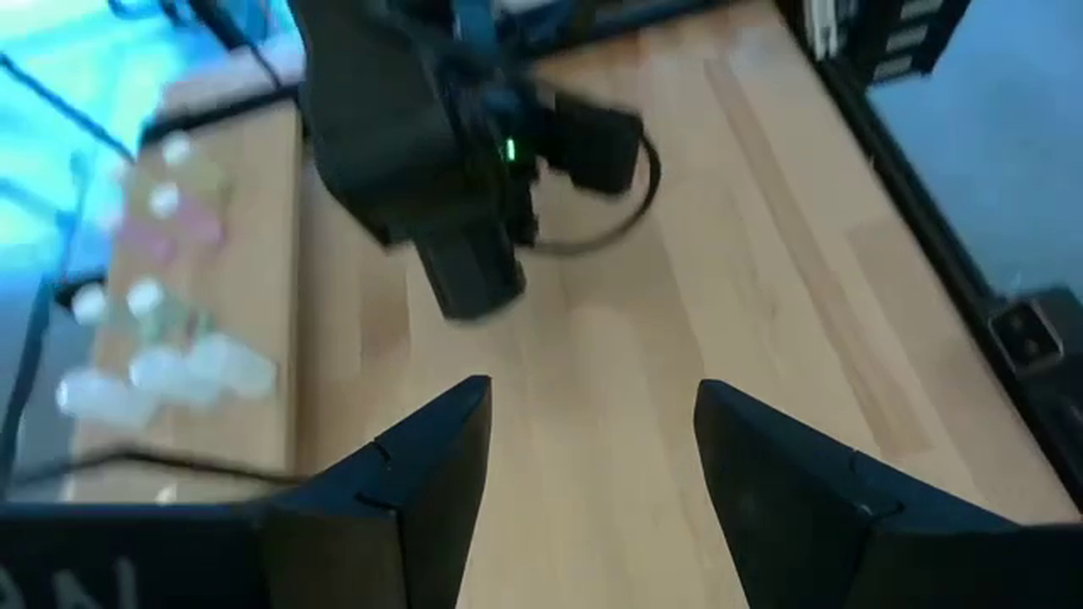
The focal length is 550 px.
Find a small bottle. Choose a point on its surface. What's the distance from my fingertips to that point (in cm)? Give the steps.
Where the fingertips would meet: pixel (597, 404), depth ~ 11.0 cm
Small bottle: pixel (95, 396), depth ~ 40.2 cm
Ahead = object depth - fingertip depth = 40.2 - 11.0 = 29.2 cm
Right of the fingertips ~ -34.5 cm
Down from the fingertips ~ 4.6 cm
Total distance = sqrt(ahead**2 + right**2 + down**2) = sqrt(29.2**2 + (-34.5)**2 + 4.6**2) = 45.4 cm
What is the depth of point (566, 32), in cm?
58.0
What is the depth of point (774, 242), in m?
0.455
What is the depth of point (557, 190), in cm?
52.4
